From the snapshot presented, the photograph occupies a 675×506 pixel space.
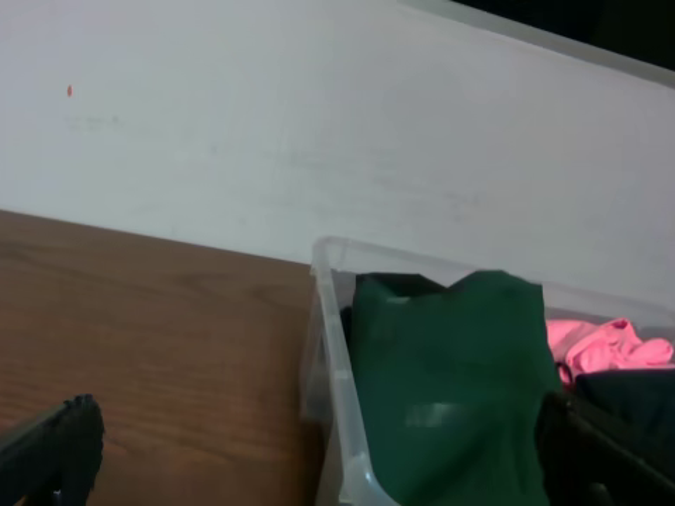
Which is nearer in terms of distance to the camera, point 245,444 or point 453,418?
point 453,418

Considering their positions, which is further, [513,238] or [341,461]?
[513,238]

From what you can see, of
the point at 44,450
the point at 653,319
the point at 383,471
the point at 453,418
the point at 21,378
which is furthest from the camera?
the point at 653,319

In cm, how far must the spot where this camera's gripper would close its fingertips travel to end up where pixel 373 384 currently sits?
17.2

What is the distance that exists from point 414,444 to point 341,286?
0.601 feet

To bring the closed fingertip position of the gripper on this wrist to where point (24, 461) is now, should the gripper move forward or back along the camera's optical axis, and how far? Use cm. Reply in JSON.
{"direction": "back", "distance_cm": 2.5}

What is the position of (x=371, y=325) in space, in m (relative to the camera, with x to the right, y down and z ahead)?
(0.021, 0.045, 0.284)

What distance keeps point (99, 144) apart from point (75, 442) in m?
0.55

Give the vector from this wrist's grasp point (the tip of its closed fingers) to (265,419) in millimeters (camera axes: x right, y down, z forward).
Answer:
(-54, 105, 283)

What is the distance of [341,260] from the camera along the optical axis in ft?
1.35

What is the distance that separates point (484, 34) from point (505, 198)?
0.745 ft

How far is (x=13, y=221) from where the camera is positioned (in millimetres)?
538

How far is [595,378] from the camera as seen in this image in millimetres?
323

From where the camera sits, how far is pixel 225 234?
62.2 centimetres

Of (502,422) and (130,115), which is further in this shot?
(130,115)

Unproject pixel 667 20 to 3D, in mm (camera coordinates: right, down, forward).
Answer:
(452, -320, 651)

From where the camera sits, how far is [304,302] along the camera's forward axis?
56.1cm

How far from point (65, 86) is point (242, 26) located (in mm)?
218

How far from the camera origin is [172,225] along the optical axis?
23.75 inches

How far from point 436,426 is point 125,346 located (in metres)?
0.29

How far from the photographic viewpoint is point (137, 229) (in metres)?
0.60

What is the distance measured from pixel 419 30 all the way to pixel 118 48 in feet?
1.17

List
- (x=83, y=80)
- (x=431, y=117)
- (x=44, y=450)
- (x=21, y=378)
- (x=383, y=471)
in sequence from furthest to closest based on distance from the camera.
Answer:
1. (x=431, y=117)
2. (x=83, y=80)
3. (x=21, y=378)
4. (x=383, y=471)
5. (x=44, y=450)

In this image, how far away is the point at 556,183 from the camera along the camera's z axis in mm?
682

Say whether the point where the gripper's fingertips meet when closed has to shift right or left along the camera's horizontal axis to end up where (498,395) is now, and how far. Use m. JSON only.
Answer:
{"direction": "right", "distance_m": 0.098}

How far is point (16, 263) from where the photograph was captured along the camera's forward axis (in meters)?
0.46

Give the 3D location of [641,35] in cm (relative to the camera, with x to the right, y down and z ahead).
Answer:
(42.0, -30.1, 65.3)
